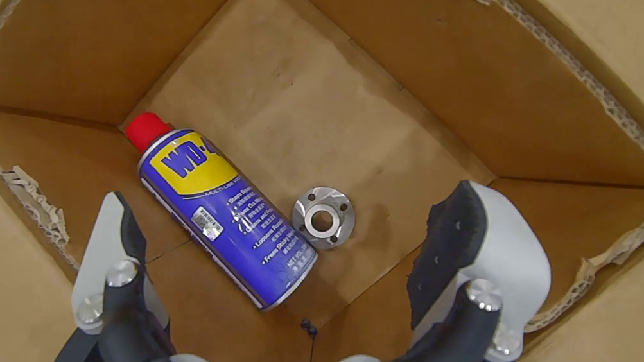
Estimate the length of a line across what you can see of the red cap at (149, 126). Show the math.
Actual size ≈ 3.2 cm
Edges: (130, 141), (160, 118)
Size in pixels = sqrt((160 - 130)^2 + (141 - 118)^2) = 38 px
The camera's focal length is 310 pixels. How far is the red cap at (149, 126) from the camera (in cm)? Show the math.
Distance = focal length * actual size / size in pixels = 310 * 3.2 / 38 = 26.1 cm
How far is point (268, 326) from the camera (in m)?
0.24
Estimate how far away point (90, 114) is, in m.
0.27
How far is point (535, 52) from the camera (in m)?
0.12
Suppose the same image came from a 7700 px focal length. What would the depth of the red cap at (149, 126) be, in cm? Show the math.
Distance = focal length * actual size / size in pixels = 7700 * 3.2 / 38 = 648.4 cm
